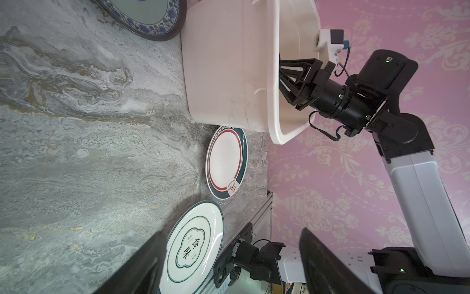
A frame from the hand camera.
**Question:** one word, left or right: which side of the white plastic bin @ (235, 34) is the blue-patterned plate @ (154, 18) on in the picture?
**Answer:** Left.

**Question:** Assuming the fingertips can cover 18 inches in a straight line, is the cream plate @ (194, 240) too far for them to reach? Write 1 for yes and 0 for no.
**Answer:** 0

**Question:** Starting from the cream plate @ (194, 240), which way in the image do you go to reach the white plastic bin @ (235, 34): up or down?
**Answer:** Up.

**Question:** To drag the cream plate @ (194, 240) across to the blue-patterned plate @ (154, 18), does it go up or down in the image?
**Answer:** Up.

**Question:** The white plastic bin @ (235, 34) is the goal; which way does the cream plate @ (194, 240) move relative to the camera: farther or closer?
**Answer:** Closer.

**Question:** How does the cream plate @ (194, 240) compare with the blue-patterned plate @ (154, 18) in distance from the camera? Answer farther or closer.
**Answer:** Farther.

